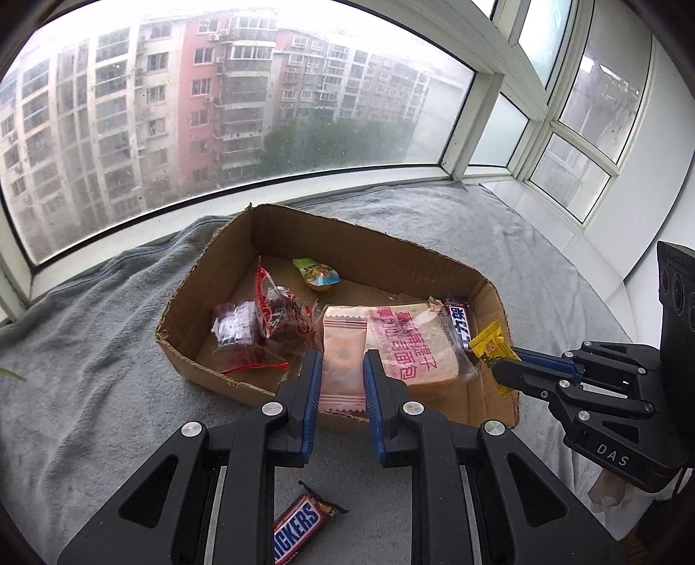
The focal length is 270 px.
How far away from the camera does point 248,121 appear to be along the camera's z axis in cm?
26.5

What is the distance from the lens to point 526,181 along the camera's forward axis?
38.85 inches

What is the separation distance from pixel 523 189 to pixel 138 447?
1332 millimetres

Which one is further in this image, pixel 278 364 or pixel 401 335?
pixel 401 335

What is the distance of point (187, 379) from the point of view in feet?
0.560

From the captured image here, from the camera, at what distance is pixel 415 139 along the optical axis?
484 millimetres

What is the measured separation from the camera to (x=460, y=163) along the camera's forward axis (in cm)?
57.6

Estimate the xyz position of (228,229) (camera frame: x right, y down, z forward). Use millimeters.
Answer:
(-97, -50, 209)

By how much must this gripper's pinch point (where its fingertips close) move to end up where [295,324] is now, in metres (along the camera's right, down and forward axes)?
(-0.032, -0.011, 0.049)

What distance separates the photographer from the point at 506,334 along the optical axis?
19.8 cm

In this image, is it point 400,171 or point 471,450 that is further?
point 400,171

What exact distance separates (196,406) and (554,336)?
44.3 cm

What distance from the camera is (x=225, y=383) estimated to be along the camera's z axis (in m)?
0.134

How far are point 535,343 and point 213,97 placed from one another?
497 mm

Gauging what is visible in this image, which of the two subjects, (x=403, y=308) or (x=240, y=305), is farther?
(x=403, y=308)

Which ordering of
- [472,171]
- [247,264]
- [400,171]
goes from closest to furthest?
[247,264] < [400,171] < [472,171]

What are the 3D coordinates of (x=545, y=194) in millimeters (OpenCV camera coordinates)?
(955, -445, 930)

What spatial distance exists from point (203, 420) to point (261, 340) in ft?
0.255

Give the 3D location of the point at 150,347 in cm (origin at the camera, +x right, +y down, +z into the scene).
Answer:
(-16.3, 4.9, 18.2)

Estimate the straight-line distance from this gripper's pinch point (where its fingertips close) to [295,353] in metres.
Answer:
0.067

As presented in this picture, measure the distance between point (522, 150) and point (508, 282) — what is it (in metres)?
0.984

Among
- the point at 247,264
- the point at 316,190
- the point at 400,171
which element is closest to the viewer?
the point at 247,264

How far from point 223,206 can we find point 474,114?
58.1 centimetres

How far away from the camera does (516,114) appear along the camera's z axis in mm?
684

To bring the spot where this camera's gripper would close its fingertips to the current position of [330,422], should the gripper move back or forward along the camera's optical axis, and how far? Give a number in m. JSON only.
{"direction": "forward", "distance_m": 0.023}

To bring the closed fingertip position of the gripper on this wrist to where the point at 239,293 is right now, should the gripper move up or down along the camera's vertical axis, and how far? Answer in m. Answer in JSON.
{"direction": "up", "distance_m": 0.031}

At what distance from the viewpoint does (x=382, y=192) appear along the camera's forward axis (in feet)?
1.458
